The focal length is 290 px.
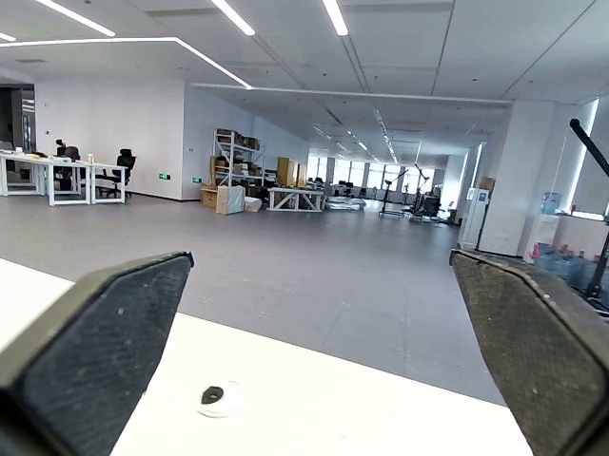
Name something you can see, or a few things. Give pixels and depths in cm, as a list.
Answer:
- grommet (214, 393): 32.8 cm

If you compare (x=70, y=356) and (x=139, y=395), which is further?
(x=139, y=395)

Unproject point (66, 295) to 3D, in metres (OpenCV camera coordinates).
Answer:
(-0.053, 0.011, 0.061)

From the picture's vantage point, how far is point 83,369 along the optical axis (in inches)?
2.20

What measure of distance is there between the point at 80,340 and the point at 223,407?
12.18 inches

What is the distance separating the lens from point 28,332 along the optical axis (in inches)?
2.07

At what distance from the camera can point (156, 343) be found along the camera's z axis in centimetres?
8.2

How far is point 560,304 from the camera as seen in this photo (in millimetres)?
60

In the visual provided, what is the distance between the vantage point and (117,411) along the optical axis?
66 mm

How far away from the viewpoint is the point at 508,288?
0.232 feet

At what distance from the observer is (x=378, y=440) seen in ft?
0.990

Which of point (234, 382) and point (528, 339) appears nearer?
point (528, 339)

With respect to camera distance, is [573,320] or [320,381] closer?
[573,320]

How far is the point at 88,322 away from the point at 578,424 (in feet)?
0.316

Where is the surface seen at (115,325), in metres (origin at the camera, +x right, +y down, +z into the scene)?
(-0.045, 0.019, 0.064)

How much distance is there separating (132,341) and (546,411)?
0.310 ft

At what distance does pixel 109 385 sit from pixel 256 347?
0.374 m

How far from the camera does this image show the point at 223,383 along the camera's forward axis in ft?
1.128
